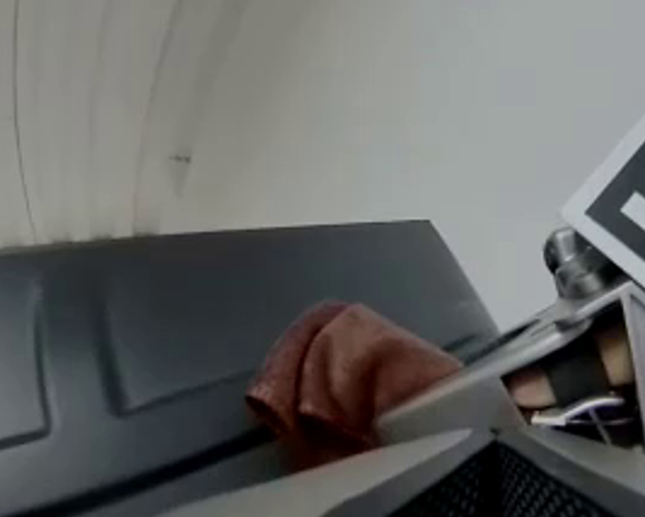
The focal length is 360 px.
(1) Compute the depth of the cloth at (334,368) in camera coordinates.
Solution: ~16.7 cm.
(2) Which object has the greater depth, the surface at (322,211) or the surface at (580,486)?
Solution: The surface at (322,211).
(3) Tell me how far into the scene the surface at (298,436) sits, measured from the camera.
Solution: ~16.8 cm.
(4) Give the range difference of the surface at (308,80) relative to the surface at (206,300).
Solution: ~57.2 cm.
(5) I want to know how far the surface at (392,233) is from the camera.
Solution: ~31.5 cm.
(6) So how far away from us is the surface at (177,90) in this picture?
Solution: ~141.1 cm.
(7) How far apart, point to point, are the surface at (206,300) and the cloth at (334,368)?
Solution: ~8.4 cm.
(8) How far is it from the surface at (298,436) over to the surface at (392,233)?
Solution: ~19.5 cm.
